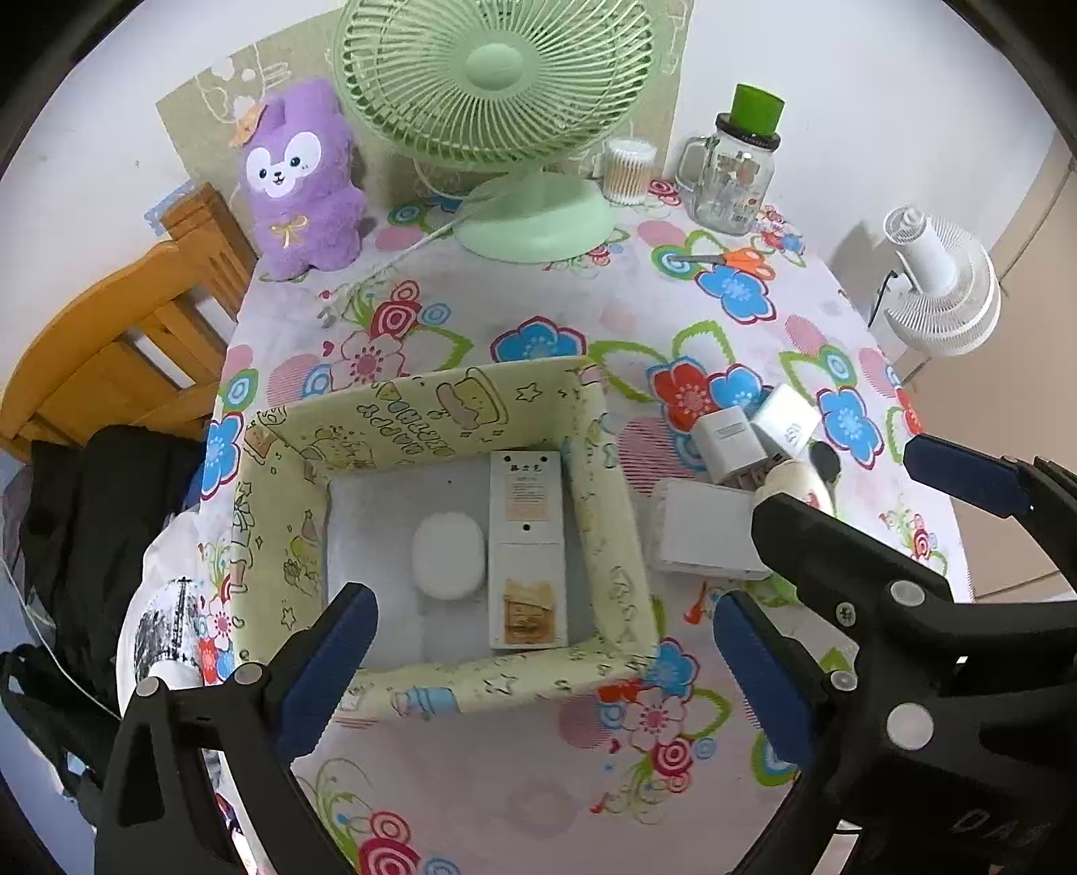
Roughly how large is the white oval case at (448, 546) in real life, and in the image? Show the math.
Physical size: about 5.4 cm
Edge pixels: (448, 511), (448, 601)
Size in the image = 601 - 511 = 90 px
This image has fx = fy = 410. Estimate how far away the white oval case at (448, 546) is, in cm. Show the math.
Depth = focal length * physical size / size in the image = 410 * 5.4 / 90 = 24.6 cm
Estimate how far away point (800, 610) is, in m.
0.243
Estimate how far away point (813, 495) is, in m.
0.247
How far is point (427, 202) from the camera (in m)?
0.417
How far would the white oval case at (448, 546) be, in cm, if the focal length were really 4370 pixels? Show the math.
Depth = focal length * physical size / size in the image = 4370 * 5.4 / 90 = 262.2 cm
